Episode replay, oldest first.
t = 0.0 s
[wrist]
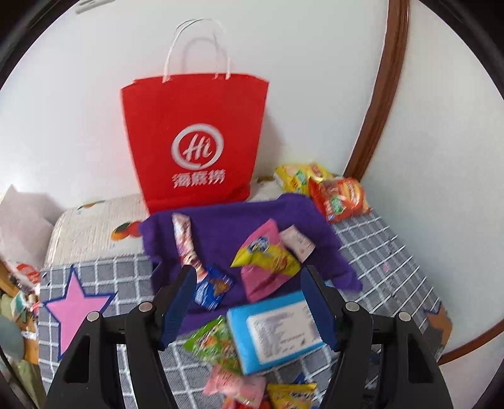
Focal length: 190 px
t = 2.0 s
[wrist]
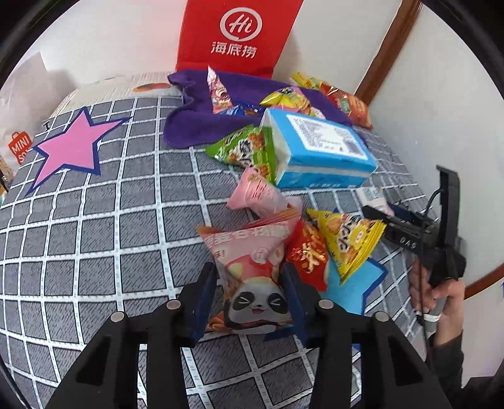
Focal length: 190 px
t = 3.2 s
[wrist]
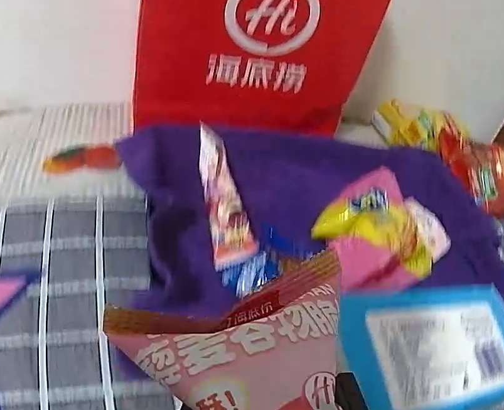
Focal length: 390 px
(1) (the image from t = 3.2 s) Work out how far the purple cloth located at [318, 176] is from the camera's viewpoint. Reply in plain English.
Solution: About 39.7 cm.
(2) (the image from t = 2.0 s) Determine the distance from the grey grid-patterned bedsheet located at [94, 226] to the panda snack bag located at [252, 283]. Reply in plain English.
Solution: It's about 15.0 cm.
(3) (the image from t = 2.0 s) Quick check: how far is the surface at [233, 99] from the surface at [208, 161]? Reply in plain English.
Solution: I'd say 18.4 cm.
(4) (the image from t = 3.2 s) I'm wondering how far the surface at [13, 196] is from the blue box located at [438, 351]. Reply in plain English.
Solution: approx 36.0 cm
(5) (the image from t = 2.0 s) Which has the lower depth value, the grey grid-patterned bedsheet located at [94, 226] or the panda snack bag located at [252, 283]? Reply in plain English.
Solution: The panda snack bag is nearer the lens.
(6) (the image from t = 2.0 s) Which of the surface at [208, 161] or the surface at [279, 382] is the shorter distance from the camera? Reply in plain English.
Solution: Looks like the surface at [279, 382].
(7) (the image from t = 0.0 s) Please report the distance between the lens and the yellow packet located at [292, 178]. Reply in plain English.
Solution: The depth is 47.0 cm.
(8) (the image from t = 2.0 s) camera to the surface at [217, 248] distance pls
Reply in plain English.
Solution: The camera is 11.3 cm from the surface at [217, 248].
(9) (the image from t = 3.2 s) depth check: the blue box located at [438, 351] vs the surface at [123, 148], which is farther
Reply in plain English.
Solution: The surface at [123, 148] is deeper.
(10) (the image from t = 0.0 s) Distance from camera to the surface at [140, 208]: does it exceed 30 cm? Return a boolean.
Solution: true
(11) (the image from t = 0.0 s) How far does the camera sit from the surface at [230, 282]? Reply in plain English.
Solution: It's roughly 29.2 cm from the lens.
